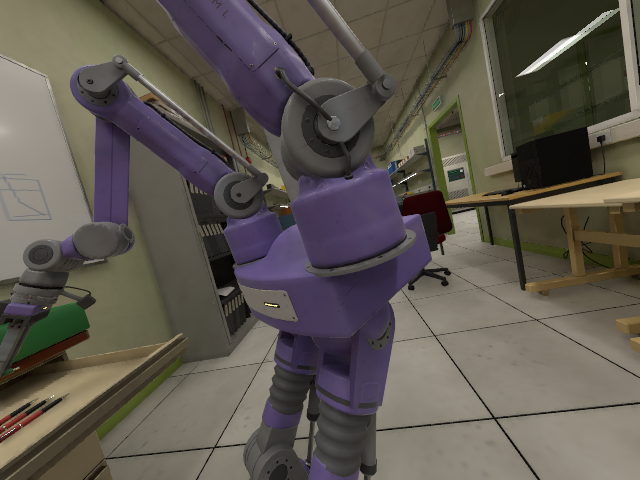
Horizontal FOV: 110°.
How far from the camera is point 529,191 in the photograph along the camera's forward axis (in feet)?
5.578

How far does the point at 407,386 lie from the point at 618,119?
2.222m

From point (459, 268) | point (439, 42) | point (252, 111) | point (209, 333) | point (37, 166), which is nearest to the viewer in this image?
point (252, 111)

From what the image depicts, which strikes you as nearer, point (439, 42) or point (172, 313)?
point (172, 313)

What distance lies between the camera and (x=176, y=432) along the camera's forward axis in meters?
1.183

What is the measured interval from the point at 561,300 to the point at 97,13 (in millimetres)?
4118

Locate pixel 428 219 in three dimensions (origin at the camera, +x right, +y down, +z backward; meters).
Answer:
(0.972, -0.184, -2.033)

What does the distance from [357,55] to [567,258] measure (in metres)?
2.962

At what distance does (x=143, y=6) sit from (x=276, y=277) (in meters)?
3.108

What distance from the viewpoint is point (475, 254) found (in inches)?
115.11

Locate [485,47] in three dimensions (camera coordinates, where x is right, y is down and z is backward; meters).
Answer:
(1.828, -2.127, -2.505)

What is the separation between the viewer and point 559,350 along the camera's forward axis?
1.119 meters

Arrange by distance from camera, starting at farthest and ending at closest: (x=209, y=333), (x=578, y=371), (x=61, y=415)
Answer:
(x=209, y=333) > (x=578, y=371) > (x=61, y=415)

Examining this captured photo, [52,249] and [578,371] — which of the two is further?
[578,371]

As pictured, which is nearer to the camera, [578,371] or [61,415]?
[61,415]

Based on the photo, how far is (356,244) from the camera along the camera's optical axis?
268mm

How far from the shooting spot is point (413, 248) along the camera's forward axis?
41.4 centimetres

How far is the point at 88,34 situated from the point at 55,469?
2.676 m

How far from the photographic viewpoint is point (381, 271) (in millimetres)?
354

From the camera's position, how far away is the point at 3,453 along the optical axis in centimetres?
37.5

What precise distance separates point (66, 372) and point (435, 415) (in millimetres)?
1286

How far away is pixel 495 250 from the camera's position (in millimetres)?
2891

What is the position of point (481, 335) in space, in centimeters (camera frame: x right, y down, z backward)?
(97.1, 57.4, -136.4)
